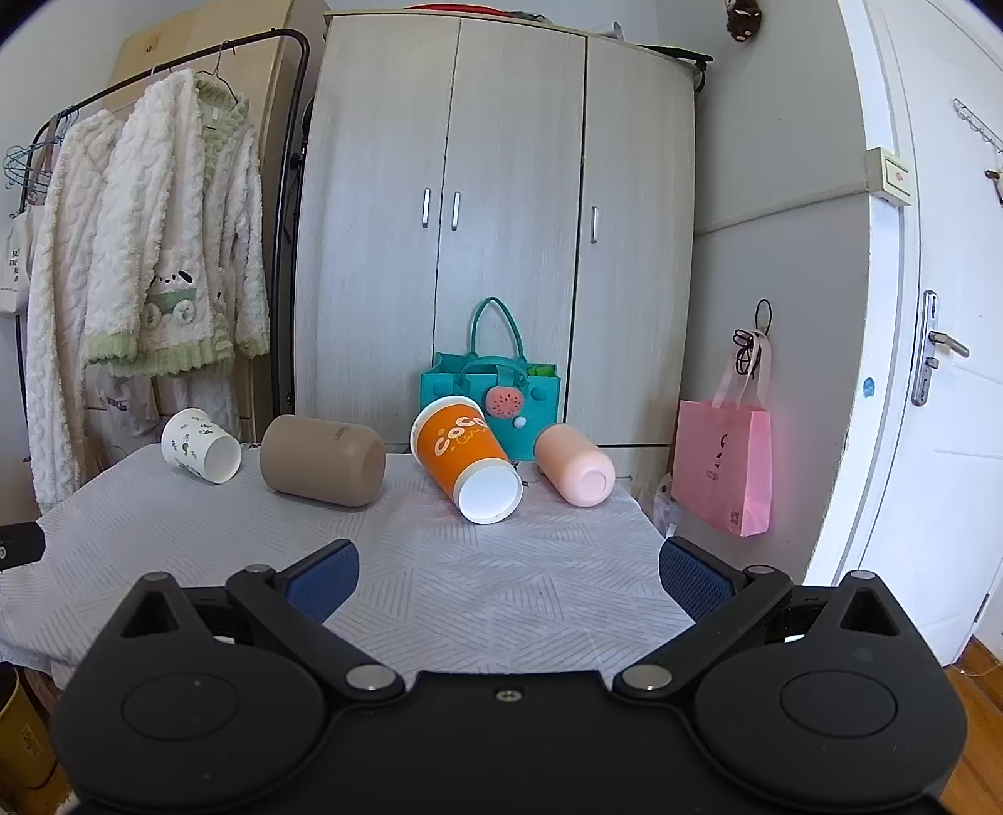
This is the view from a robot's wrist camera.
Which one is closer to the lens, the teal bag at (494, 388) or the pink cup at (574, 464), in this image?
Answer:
The pink cup is closer to the camera.
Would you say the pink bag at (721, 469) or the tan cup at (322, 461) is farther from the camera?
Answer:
The pink bag sits farther back.
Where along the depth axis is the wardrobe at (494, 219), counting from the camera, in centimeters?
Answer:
It's 107.0 centimeters away.
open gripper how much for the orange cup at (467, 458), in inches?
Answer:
That'd be about 2.8 inches.
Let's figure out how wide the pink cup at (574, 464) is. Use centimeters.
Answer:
Roughly 5.9 centimeters.
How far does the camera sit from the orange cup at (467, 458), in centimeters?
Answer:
The camera is 40.8 centimeters from the orange cup at (467, 458).
